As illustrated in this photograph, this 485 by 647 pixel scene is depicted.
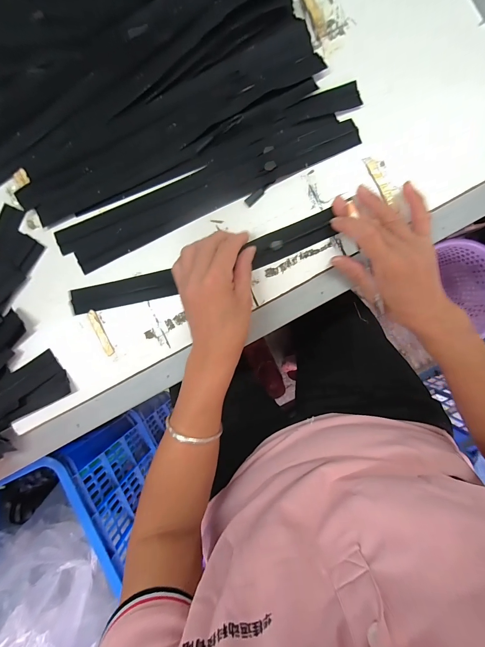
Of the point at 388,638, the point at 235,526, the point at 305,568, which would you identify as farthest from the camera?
the point at 235,526

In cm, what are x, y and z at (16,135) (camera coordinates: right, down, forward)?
(-26.7, -22.2, 34.4)

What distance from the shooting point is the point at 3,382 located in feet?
1.152

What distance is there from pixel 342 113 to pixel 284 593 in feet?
1.479

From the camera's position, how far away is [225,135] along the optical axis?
1.089 ft

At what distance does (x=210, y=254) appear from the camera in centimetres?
28.7

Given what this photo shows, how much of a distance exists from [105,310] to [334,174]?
0.312 m

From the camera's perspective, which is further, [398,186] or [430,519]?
[398,186]

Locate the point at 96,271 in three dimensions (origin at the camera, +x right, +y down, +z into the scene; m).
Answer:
(-0.177, -0.063, 0.353)

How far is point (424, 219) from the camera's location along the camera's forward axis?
0.308 m

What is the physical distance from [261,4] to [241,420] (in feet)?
1.844

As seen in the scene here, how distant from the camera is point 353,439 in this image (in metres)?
0.345

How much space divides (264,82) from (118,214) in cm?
22.5

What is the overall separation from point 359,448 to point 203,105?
0.430 metres

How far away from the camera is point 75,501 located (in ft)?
1.661

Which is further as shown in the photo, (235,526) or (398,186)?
(398,186)

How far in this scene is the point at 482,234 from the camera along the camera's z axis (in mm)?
813

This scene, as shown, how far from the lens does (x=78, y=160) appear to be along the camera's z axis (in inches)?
13.46

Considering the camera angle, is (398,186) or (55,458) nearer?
(398,186)

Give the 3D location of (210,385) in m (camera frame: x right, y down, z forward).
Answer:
(-0.033, 0.063, 0.297)

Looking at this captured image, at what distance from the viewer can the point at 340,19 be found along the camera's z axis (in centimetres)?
32.7

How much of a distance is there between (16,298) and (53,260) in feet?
0.217

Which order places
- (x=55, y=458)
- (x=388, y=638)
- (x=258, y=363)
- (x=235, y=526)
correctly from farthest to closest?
1. (x=258, y=363)
2. (x=55, y=458)
3. (x=235, y=526)
4. (x=388, y=638)
